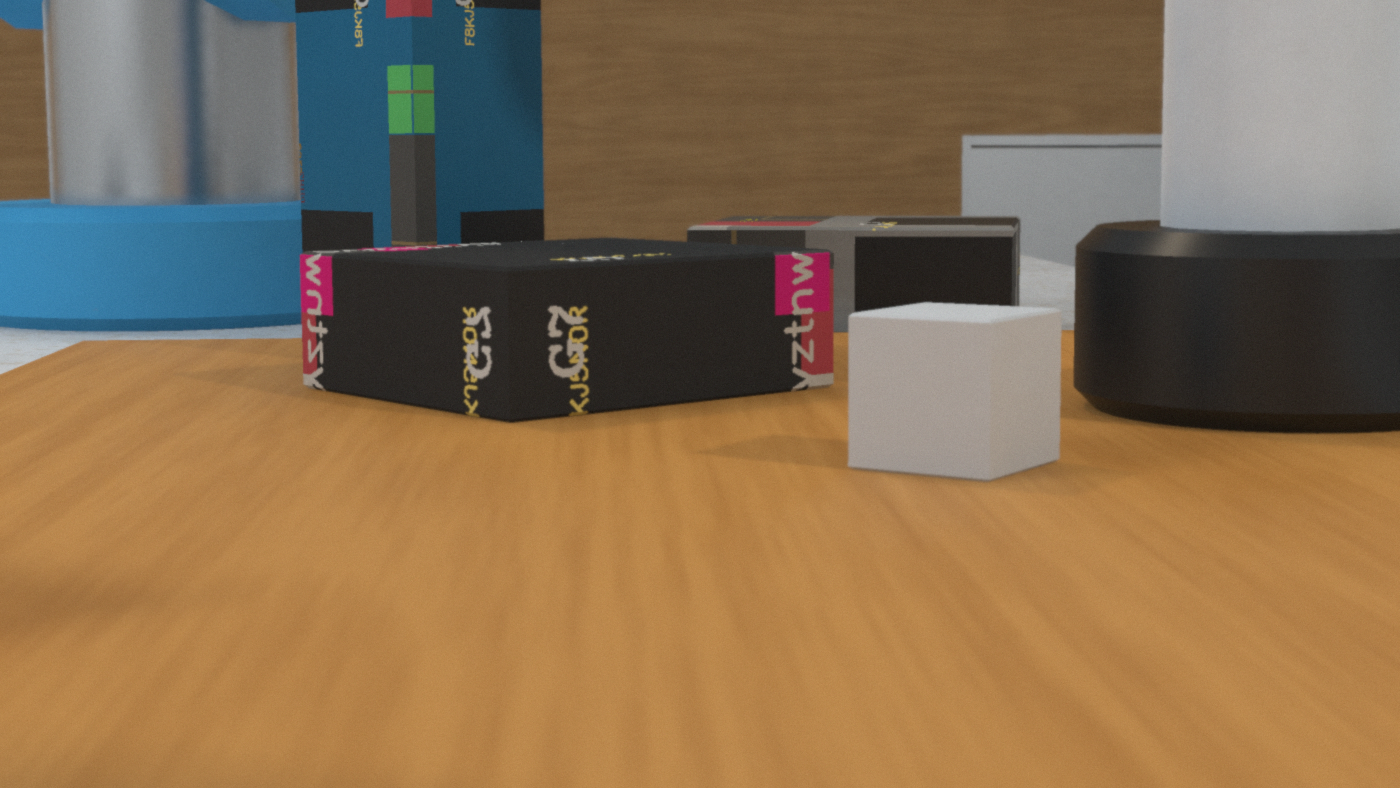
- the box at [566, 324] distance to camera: 40.2 cm
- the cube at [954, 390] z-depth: 32.8 cm
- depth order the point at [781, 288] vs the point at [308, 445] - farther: The point at [781, 288]
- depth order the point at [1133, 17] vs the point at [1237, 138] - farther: The point at [1133, 17]
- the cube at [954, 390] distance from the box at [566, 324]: 9.9 cm
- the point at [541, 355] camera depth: 39.9 cm
